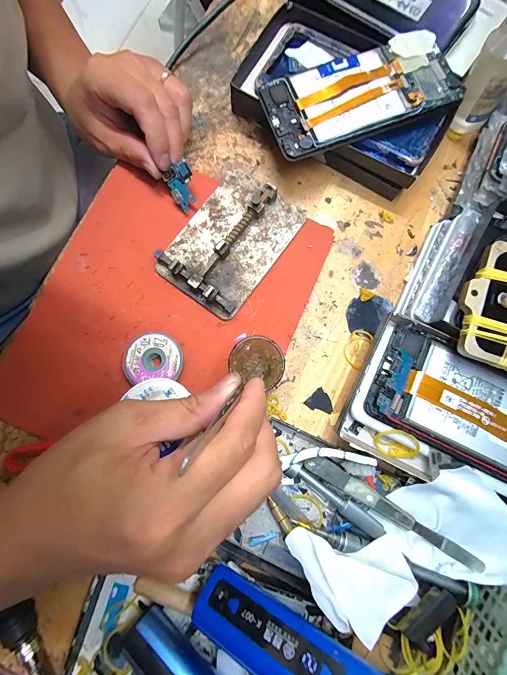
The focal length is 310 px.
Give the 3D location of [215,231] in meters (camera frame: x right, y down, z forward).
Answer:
(-0.032, -0.090, 0.261)

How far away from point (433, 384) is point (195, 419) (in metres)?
0.16

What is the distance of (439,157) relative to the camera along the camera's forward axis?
0.29 meters

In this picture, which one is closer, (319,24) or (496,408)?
(496,408)

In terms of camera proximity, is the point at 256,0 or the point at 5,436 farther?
the point at 256,0

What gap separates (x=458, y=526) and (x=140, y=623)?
22.1 cm

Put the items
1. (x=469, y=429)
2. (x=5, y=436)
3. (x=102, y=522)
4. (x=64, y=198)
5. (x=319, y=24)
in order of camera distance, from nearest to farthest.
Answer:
1. (x=102, y=522)
2. (x=469, y=429)
3. (x=5, y=436)
4. (x=319, y=24)
5. (x=64, y=198)

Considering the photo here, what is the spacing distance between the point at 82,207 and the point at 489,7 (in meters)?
0.45

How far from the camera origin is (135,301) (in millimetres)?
255

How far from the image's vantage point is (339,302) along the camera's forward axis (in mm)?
262

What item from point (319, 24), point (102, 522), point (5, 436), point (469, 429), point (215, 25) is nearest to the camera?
point (102, 522)

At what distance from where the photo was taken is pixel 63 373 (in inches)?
9.63

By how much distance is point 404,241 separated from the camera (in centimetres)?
27.2

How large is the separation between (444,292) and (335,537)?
7.60 inches

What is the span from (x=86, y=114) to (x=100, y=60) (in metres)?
0.04

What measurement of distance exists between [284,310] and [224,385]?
10.9 cm

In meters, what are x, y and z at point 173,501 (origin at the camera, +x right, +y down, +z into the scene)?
(-0.030, 0.061, 0.115)

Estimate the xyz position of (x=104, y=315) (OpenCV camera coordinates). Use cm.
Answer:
(-12.3, -1.8, 25.2)

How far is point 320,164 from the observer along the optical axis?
0.917 ft

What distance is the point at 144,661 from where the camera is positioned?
18.7cm

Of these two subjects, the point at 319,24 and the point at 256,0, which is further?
the point at 256,0

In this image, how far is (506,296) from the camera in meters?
0.19

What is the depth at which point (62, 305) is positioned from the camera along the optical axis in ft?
0.83
